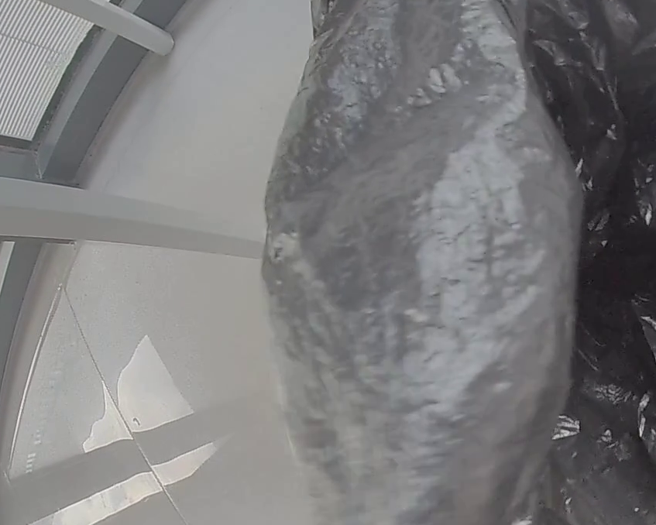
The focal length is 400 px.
How far is point column 237, row 136 to point column 264, row 395? Use centimeters.
30.5
how far away is point column 145, row 419 from the camera in this shot
Use centimeters.
57.0
Depth of point column 237, row 136 from the viewer? Use centimeters.
50.6
How far off is point column 98, row 406 from whoever took this picture? Use centimeters.
64.5
